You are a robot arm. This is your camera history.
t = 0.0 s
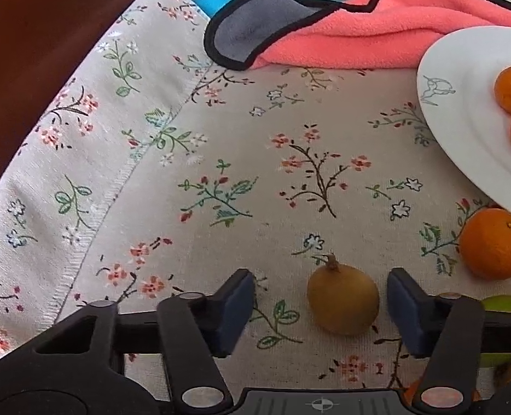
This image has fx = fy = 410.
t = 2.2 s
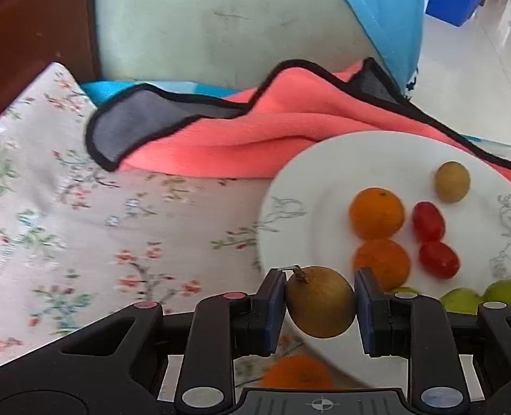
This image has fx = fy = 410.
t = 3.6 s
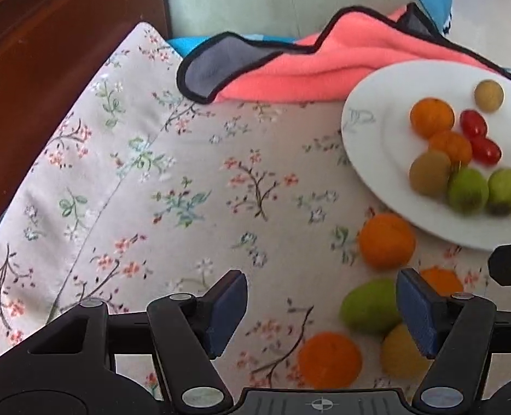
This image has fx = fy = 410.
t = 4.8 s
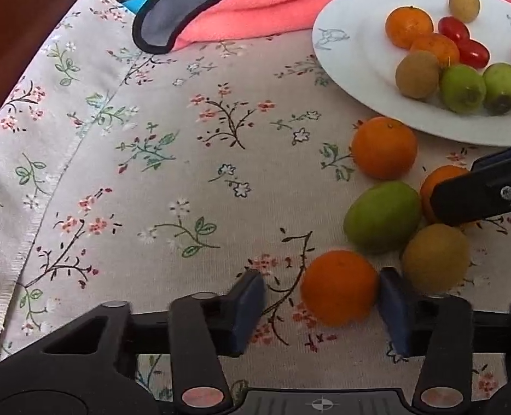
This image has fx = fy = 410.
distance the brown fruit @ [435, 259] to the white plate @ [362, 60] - 155 mm
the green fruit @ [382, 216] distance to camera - 163 mm
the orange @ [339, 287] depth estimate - 147 mm
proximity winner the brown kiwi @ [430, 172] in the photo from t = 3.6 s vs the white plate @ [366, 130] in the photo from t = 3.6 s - The brown kiwi
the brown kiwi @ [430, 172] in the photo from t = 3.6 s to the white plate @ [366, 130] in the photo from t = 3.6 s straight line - 64 mm
